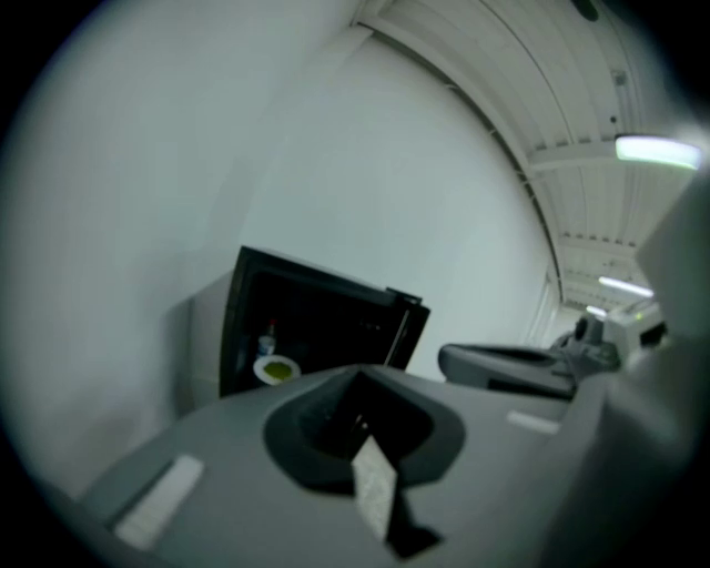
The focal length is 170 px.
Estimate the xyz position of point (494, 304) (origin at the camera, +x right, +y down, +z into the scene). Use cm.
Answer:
(133.5, 19.8, 134.5)

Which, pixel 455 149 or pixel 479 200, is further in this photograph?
pixel 479 200

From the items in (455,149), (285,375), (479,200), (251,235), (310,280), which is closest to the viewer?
(310,280)

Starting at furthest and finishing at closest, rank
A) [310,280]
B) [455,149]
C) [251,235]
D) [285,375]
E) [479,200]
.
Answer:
[479,200]
[455,149]
[251,235]
[285,375]
[310,280]

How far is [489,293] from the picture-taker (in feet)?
4.161

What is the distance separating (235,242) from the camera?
1.821 feet

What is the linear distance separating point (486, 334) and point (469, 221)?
1151 millimetres

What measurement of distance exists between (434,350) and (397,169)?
1.199m

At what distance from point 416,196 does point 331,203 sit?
0.475 metres

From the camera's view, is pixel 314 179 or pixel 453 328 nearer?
pixel 314 179

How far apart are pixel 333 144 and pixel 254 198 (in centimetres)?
41.8

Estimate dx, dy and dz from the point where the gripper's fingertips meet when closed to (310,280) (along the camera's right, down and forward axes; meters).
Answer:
(-0.093, -0.061, 0.188)

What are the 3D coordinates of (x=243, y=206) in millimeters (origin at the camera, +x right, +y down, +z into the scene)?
(-435, -299, 538)

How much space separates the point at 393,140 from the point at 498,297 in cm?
164.7

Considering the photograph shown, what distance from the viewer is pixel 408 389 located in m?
0.068

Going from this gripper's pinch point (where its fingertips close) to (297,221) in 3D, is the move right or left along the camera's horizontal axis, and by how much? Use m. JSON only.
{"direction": "left", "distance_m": 0.247}

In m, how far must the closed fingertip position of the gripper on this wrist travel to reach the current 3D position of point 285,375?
0.500

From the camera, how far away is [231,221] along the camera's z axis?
53.1 centimetres

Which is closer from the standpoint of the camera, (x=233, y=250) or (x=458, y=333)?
(x=233, y=250)

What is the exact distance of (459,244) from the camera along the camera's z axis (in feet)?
3.276

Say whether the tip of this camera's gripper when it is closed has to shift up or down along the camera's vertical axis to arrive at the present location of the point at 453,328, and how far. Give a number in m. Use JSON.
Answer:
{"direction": "down", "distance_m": 0.287}

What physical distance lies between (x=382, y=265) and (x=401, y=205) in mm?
327

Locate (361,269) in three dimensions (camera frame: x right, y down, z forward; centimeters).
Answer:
(2.2, -7.2, 78.2)

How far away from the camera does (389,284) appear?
0.858 meters

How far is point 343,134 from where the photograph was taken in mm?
622

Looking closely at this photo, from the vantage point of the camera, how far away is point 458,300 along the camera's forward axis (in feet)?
3.601

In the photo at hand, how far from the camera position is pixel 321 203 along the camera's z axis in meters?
0.655
